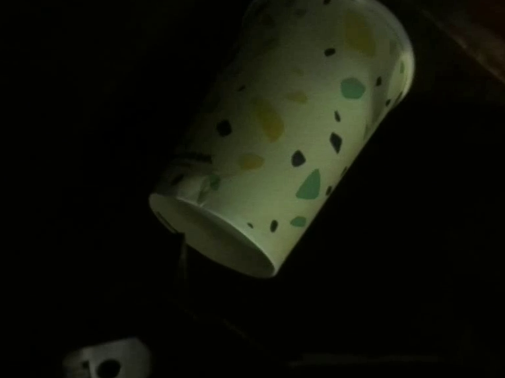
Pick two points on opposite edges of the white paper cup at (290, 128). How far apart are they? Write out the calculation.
True span ≈ 6.5 cm
Opposite edges: (218, 76), (347, 170)
Span in the image = √((347 − 218)² + (170 − 76)²) = 160 px
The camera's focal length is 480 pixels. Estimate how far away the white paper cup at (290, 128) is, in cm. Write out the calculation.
Distance = focal length × true span ÷ span in the image = 480 × 6.5 ÷ 160 = 19.5 cm
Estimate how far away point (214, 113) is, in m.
0.188
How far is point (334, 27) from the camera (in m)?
0.189
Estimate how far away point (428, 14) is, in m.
0.191
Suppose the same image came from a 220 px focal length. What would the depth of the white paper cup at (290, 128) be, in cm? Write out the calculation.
Distance = focal length × true span ÷ span in the image = 220 × 6.5 ÷ 160 = 8.9 cm
